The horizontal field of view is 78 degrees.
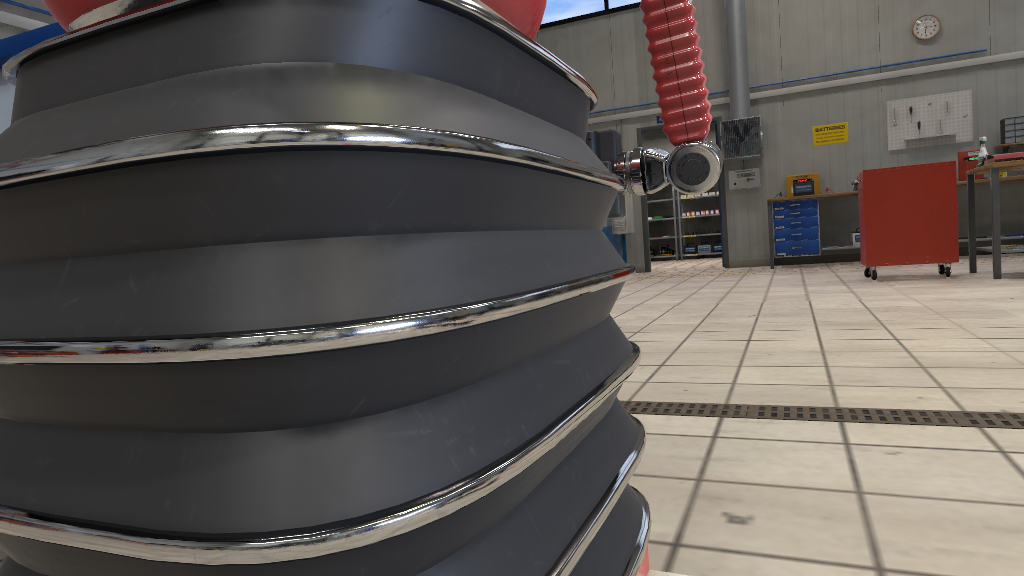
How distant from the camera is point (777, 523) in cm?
113.7

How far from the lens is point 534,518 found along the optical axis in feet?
1.254

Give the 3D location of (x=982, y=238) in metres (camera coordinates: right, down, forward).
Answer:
(5.425, -0.571, 7.286)

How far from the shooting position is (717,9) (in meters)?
8.766

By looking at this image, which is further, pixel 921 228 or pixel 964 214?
pixel 964 214

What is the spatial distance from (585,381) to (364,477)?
0.216 m

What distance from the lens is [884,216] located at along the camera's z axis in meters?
5.465

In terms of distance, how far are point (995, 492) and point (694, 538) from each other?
1.987ft

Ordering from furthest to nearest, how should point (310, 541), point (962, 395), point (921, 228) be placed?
1. point (921, 228)
2. point (962, 395)
3. point (310, 541)

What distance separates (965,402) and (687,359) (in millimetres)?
1049

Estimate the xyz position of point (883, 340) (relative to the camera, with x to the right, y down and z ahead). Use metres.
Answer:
(1.634, 0.231, 2.779)

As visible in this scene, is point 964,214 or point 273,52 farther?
point 964,214

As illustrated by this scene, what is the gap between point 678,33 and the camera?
2.740 feet

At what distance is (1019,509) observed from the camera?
1.122 meters

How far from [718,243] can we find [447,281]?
42.326ft

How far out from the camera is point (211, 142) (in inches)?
9.69

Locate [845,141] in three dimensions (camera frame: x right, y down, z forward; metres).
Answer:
(4.370, -1.920, 8.281)

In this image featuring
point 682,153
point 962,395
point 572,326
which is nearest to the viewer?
point 572,326

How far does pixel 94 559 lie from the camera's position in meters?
0.291

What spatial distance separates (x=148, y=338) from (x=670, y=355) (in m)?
2.701

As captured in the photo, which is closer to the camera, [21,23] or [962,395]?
[962,395]

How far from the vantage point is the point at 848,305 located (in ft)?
13.222

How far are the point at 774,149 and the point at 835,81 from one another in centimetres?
109.1
